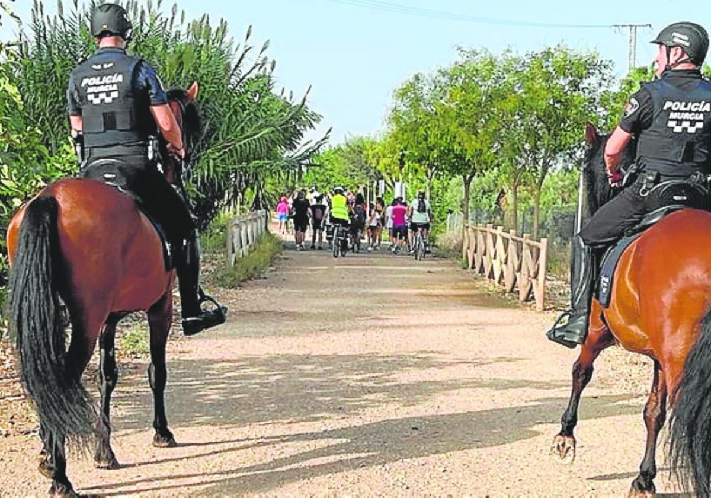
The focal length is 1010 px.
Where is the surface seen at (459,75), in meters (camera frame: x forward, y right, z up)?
(26.80, 2.75, 4.58)

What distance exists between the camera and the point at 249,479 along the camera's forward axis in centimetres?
663

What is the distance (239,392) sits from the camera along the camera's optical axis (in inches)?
372

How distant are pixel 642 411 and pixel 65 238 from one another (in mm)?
5468

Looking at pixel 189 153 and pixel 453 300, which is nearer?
pixel 189 153

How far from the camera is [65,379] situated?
5777 mm

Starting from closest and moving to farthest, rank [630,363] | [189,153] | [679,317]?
[679,317] → [189,153] → [630,363]

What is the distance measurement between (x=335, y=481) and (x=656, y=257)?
8.27ft

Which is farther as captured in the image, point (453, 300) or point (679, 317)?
point (453, 300)

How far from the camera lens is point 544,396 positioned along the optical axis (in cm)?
955

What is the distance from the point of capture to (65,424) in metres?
5.73

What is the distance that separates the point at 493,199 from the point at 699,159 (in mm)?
33173

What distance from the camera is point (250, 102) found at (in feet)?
87.1

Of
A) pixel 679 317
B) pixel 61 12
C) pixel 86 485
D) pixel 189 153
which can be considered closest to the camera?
pixel 679 317

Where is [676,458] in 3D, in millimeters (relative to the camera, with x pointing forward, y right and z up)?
(5172, 1637, -1069)

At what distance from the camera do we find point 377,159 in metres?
43.2

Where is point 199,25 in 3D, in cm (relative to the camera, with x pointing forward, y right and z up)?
(2633, -406, 579)

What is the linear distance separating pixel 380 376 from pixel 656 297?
5117 mm

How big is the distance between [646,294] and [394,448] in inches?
99.7

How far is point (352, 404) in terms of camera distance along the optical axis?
355 inches

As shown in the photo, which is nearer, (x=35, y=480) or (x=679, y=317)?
(x=679, y=317)

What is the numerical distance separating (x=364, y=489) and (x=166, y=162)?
2.72 meters

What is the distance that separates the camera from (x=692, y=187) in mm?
6230
